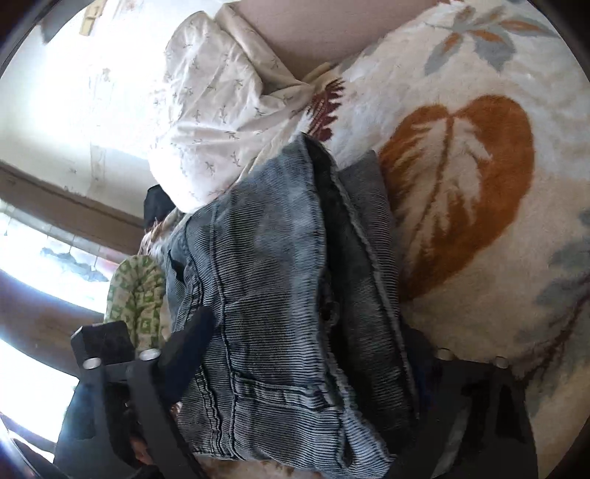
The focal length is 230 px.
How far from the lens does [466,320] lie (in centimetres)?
7.3

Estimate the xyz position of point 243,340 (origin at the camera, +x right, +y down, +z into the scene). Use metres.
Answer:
(-0.023, 0.045, 0.098)

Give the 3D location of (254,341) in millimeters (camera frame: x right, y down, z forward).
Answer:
(-18, 43, 95)

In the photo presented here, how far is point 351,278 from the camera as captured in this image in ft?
0.29

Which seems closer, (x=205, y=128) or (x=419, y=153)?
(x=419, y=153)

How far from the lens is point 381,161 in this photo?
0.14 metres

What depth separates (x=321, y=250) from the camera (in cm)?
9.0

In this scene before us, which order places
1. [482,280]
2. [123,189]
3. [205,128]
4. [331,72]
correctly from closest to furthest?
[482,280], [331,72], [205,128], [123,189]

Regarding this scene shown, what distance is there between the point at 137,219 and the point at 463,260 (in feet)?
4.80

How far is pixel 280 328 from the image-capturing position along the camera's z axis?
90mm

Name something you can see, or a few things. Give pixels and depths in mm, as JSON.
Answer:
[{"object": "pants", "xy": [277, 258], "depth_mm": 102}, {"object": "green patterned cloth", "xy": [136, 294], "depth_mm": 517}]

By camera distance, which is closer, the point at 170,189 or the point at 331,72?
the point at 331,72

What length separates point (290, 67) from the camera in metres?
0.26

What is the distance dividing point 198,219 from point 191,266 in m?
0.03

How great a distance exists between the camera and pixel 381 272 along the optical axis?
0.08 metres

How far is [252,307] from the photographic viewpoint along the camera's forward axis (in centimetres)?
10.0

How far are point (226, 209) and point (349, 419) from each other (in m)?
0.12

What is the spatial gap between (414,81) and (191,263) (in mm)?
220
